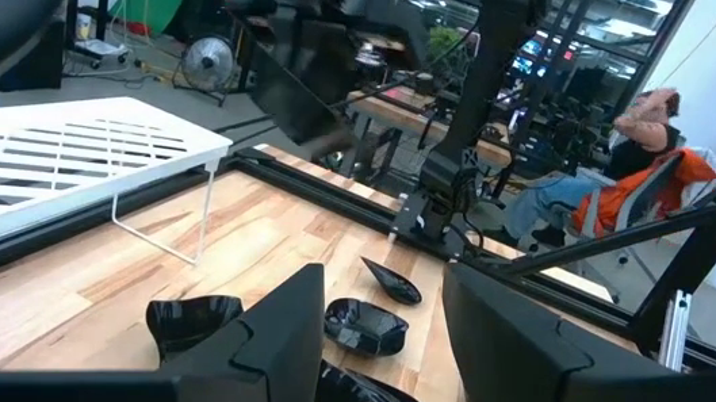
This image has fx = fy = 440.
Is the camera more than 9700mm away from the floor fan at <205, 61>? no
Relative to the spot at <29, 194>, how far back does the spot at <420, 278> sit (millimetres)? Tell me briefly. Around 375mm deeper.
the depth at the spot at <366, 56> (millimetres)? Tell me briefly. Approximately 358mm.
Could you estimate how far the spot at <619, 6> is from the camera (millimetres)? Tell me briefly. 3420mm or so.
Give me the depth of the spot at <688, 305>. In millimetres, please. Tell me briefly. About 631mm from the camera.
